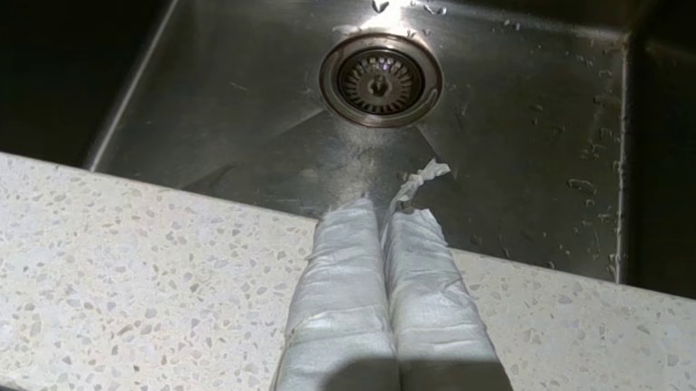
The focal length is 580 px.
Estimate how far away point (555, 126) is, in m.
0.544
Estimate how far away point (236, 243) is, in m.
0.248
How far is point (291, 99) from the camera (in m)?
0.564
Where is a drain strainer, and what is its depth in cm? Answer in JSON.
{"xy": [380, 76], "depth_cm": 57.8}
